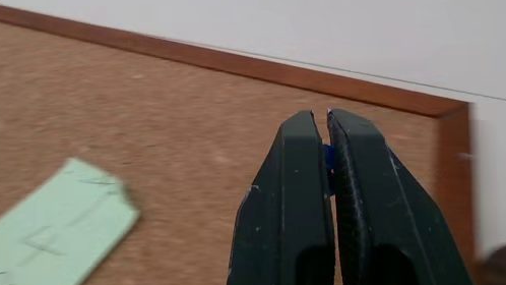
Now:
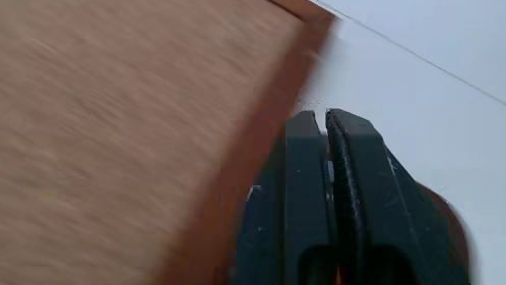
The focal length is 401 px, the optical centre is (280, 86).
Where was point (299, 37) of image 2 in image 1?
[442, 139]
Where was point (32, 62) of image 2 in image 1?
hidden
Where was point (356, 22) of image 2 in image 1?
[486, 96]
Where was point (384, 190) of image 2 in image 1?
on the gripper
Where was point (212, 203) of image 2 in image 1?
out of view
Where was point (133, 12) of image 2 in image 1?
hidden
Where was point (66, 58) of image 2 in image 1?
hidden
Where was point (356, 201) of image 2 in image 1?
on the gripper
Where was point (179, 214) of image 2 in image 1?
out of view
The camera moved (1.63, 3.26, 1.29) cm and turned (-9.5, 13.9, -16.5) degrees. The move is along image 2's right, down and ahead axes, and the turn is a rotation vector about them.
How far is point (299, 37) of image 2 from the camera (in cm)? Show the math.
Same point in image 1: (442, 139)
Lens distortion: small
Corrected for the turn = (442, 139) rotated by (9.5, -13.9, 16.5) degrees = (326, 99)
Shift in y = 99 - 37 = 62 px
Pixels from centre = 99 - 86 = 13 px
Depth = (focal length * move down - pixels from centre * move ahead) / shift = (401 * 3.26 - 13 * 1.29) / 62 = (1307.26 - 16.77) / 62 = 1290.49 / 62 = 20.8 cm
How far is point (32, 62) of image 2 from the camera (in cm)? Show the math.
Same point in image 1: hidden, so can't triangulate
Depth by eye: about 13.7 cm
